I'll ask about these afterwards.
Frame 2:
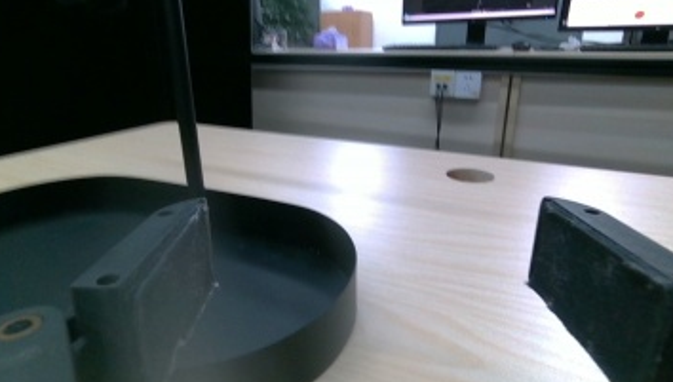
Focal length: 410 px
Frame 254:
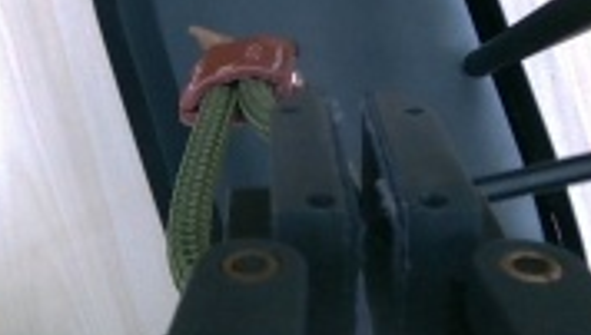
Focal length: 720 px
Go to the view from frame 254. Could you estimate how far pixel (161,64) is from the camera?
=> As far as I can tell, pixel (161,64) is 0.314 meters from the camera.
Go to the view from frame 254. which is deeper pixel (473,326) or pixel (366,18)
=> When pixel (473,326) and pixel (366,18) are compared by camera distance, the farther is pixel (366,18).
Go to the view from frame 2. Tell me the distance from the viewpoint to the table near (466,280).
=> As far as I can tell, the table near (466,280) is 0.245 meters from the camera.
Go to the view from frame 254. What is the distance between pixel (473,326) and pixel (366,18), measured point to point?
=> The straight-line distance between pixel (473,326) and pixel (366,18) is 0.249 meters.
